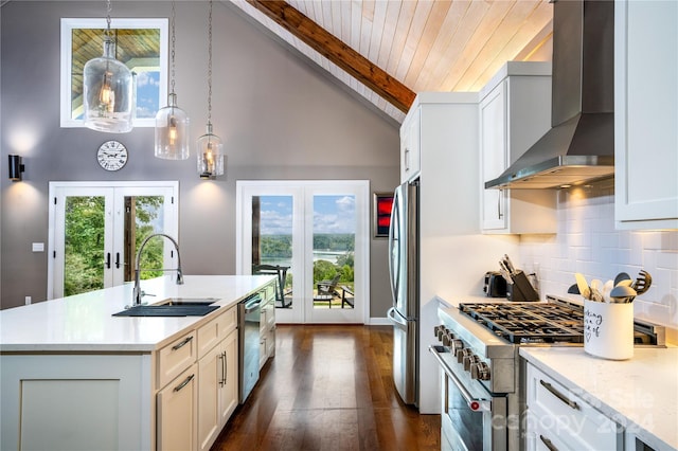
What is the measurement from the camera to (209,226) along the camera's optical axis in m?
5.76

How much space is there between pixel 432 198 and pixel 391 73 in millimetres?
2085

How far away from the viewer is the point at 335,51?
14.5 feet

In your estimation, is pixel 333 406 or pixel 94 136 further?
pixel 94 136

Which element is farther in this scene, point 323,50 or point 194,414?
point 323,50

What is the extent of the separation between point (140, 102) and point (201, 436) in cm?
534

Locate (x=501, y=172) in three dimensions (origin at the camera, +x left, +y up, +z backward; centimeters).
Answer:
(-100, 33, -236)

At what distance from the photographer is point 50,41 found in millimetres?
5824

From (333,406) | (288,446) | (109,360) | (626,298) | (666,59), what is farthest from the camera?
(333,406)

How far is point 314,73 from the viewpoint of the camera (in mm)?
5758

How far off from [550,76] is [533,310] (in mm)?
1344

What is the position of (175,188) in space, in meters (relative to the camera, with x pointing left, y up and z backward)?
(2.44, 0.54, -5.73)

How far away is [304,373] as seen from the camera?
366 centimetres

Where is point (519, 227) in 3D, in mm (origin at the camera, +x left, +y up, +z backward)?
(-1080, -10, -2303)

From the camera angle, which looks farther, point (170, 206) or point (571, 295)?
point (170, 206)

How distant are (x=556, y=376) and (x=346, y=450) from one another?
5.23 ft

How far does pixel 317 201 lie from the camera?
18.9 ft

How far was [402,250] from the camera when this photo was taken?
302 cm

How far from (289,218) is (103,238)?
2.79m

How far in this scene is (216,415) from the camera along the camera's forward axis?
2.36 metres

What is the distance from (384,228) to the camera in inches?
224

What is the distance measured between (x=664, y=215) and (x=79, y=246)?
21.9 feet

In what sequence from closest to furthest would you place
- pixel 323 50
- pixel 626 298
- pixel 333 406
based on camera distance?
1. pixel 626 298
2. pixel 333 406
3. pixel 323 50
